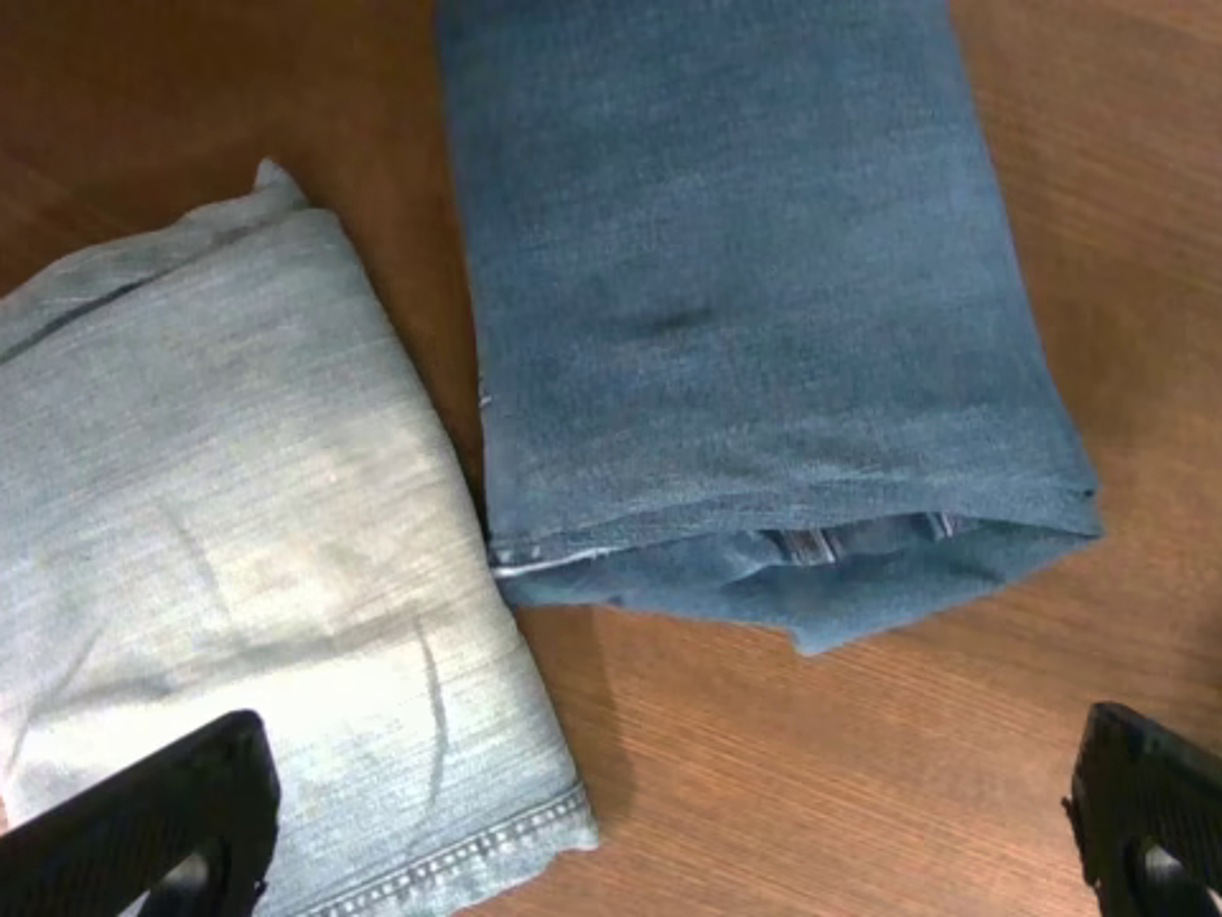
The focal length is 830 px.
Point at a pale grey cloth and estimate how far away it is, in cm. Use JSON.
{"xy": [225, 561], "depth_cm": 26.5}
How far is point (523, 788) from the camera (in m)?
0.271
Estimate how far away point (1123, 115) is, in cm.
33.6
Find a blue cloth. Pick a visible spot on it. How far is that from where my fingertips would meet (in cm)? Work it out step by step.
Where the fingertips would meet: at (674, 754), depth ≈ 9.5 cm
Blue cloth: at (785, 449), depth ≈ 25.1 cm
Forward = object depth - fingertip depth = 25.1 - 9.5 = 15.6 cm
Right of the fingertips ≈ 3.2 cm
Down from the fingertips ≈ -3.7 cm
Straight-line distance = √(forward² + right² + down²) = √(15.6² + 3.2² + (-3.7)²) = 16.3 cm
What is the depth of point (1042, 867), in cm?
29.2
